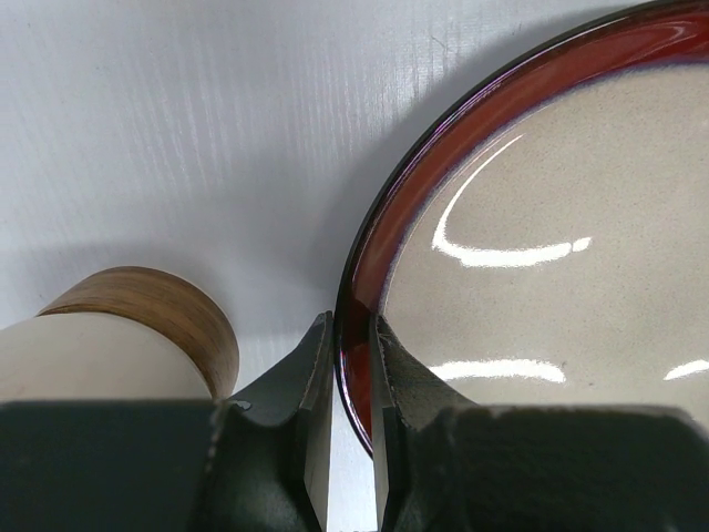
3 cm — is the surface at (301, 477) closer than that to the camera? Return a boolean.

False

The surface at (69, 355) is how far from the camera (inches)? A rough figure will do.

4 in

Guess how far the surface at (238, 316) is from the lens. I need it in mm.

162 mm

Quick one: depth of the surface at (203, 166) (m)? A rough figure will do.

0.14 m

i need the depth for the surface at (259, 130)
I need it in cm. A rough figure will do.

14 cm

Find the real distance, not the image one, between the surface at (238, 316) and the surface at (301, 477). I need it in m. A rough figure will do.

0.11 m

